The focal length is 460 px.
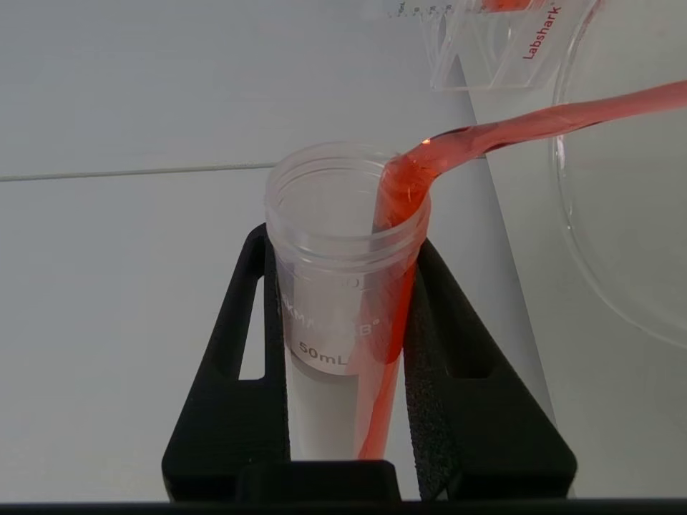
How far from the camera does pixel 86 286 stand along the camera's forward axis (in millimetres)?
342

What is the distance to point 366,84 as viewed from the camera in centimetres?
43.8

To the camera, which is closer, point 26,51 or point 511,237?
point 511,237

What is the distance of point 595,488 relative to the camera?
0.29 metres

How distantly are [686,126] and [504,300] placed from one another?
6.87 inches

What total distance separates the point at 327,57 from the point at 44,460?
16.19 inches

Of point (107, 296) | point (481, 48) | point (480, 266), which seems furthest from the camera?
point (480, 266)

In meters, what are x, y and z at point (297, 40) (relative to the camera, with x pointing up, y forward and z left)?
(0.214, 0.450, 0.046)

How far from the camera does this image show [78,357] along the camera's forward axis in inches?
12.70

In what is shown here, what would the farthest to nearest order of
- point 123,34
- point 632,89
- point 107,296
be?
point 123,34, point 107,296, point 632,89

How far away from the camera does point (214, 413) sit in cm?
7.0

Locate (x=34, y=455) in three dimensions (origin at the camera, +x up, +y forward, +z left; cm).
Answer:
(-13.6, 29.6, 21.1)

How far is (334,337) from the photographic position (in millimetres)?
109

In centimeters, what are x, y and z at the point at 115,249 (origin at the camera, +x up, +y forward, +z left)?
(0.6, 35.5, 18.4)

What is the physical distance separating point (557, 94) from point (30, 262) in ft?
1.32

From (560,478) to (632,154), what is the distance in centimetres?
24.1

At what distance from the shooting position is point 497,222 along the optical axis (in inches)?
15.52

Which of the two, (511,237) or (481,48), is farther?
(511,237)

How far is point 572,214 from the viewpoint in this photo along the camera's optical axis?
0.30 metres

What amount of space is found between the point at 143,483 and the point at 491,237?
12.45 inches

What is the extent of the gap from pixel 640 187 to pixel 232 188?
11.07 inches

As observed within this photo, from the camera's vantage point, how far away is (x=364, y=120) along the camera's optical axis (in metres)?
0.42
